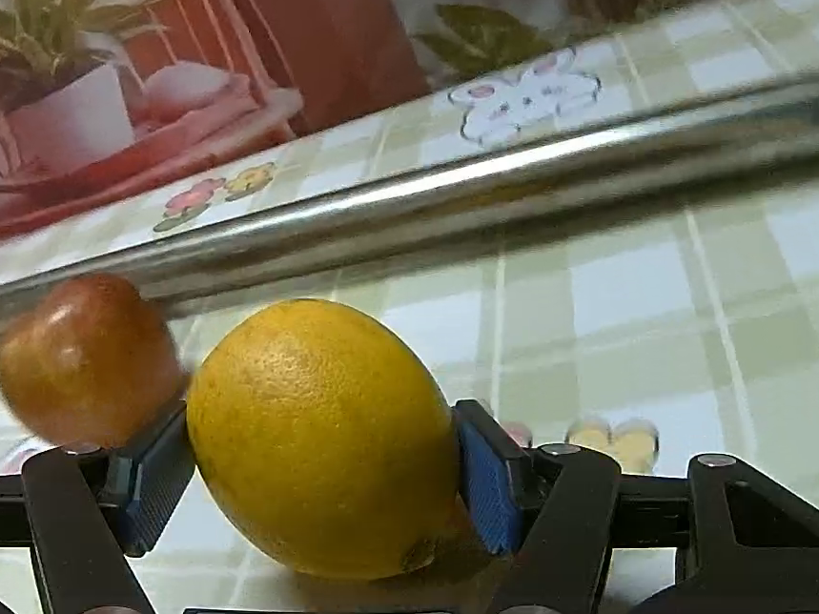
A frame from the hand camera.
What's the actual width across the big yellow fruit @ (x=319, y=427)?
Maybe 57 millimetres.

